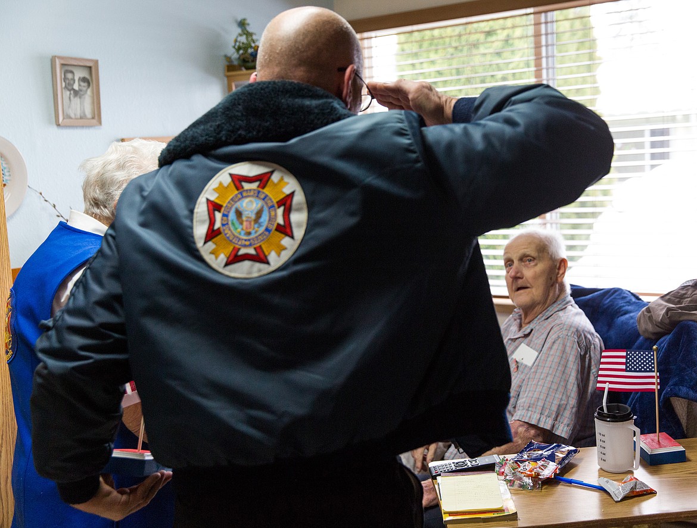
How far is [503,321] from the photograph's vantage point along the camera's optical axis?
12.7 ft

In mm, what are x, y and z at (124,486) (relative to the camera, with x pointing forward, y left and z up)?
(1449, 509, -506)

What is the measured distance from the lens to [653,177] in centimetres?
350

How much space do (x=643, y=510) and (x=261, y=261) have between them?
1.22 meters

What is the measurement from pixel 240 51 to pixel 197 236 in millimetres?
3085

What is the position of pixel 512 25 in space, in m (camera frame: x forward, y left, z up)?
(3.79, -0.98, 1.42)

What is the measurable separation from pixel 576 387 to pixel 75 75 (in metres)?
2.52

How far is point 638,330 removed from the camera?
8.69ft

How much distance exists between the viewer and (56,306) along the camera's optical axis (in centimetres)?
140

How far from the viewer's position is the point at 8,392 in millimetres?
2137

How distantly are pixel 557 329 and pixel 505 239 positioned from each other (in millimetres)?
1534

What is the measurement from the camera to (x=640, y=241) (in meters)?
3.53

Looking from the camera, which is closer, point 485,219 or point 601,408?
point 485,219

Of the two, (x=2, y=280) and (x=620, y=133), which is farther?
(x=620, y=133)

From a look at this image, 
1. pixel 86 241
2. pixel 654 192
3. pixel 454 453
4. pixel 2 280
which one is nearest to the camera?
pixel 86 241

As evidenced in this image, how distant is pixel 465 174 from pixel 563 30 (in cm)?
335

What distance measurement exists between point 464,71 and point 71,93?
2.31 meters

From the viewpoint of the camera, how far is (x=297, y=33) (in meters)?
0.90

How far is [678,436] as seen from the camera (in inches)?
88.3

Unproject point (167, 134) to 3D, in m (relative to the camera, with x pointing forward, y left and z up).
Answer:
(3.39, 0.96, 0.69)

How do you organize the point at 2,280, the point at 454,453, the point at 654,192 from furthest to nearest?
the point at 654,192 → the point at 454,453 → the point at 2,280

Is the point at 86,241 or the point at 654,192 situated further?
the point at 654,192

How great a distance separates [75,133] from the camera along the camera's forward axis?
292 centimetres
